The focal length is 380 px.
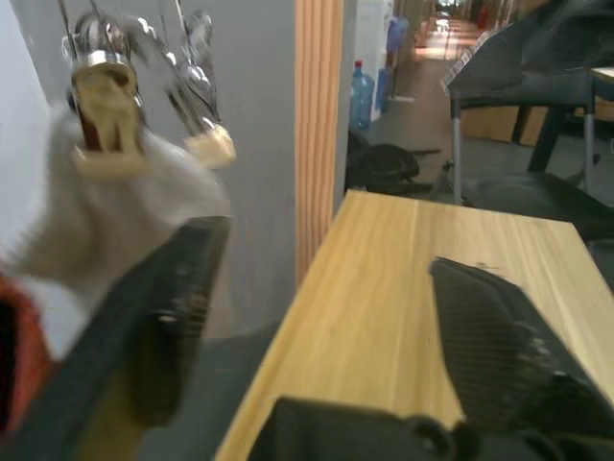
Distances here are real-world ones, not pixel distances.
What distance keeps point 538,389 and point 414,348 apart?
0.28m

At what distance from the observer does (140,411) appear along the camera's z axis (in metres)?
0.06

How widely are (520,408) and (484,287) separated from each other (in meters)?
0.03

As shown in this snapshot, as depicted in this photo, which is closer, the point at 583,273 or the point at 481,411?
the point at 481,411

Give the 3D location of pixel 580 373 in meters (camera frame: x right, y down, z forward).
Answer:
(0.046, 0.024, 0.063)

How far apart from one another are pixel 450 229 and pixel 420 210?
2.41 inches

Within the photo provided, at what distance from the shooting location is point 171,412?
69 mm

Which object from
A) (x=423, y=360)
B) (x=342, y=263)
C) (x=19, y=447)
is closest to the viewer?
(x=19, y=447)

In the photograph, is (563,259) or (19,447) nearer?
(19,447)

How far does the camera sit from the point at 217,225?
8.8cm

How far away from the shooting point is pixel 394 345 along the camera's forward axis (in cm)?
33.3

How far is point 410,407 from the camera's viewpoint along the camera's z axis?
0.28m

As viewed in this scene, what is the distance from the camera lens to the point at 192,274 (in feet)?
0.23

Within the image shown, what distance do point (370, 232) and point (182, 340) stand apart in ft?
1.48

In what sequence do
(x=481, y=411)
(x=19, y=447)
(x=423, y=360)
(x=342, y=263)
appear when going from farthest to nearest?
(x=342, y=263), (x=423, y=360), (x=481, y=411), (x=19, y=447)

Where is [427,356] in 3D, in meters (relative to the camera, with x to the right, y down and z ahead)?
(0.100, 0.106, 0.316)

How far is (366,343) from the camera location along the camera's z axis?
341mm

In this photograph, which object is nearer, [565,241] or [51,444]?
[51,444]

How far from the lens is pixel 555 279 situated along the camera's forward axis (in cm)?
37.8

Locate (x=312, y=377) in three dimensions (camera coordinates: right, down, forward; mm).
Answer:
(3, 122, 314)

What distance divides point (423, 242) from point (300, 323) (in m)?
0.19

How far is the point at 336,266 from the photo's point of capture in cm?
44.5

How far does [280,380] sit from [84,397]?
0.925 ft
